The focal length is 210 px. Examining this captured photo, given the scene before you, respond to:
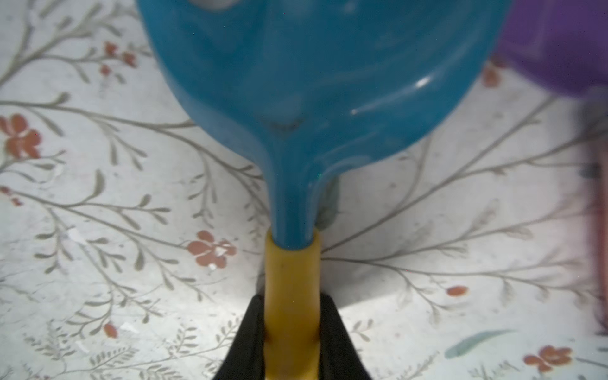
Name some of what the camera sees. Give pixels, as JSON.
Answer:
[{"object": "pink-handled purple rake", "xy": [559, 43]}, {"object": "blue rake", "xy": [312, 82]}]

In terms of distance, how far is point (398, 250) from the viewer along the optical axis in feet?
0.279

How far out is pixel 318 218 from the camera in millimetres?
82

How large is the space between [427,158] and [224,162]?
0.070m

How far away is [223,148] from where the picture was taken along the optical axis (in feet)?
0.247

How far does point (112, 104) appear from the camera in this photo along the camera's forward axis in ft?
0.237

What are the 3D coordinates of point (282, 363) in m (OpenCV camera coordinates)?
(-0.004, 0.059, 0.076)

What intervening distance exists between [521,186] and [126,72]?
136 mm

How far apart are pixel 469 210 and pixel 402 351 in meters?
0.076

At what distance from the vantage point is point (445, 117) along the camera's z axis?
6.6 centimetres

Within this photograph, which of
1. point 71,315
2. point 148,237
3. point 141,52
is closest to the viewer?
point 141,52

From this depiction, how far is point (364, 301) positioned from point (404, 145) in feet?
0.219

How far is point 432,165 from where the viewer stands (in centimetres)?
7.2

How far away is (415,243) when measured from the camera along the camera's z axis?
0.084m

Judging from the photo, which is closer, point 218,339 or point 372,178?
point 372,178

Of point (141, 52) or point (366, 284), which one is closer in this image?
point (141, 52)

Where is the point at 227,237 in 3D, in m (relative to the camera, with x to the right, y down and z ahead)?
(-0.028, 0.020, 0.089)

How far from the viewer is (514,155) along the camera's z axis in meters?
0.069
